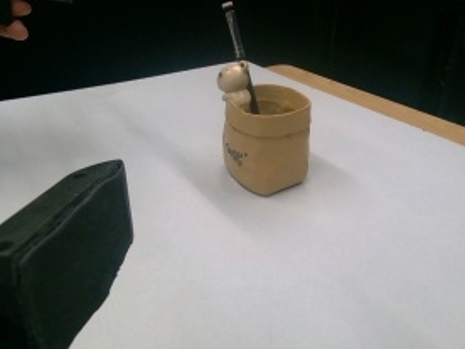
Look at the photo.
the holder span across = 76 millimeters
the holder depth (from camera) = 298 millimeters
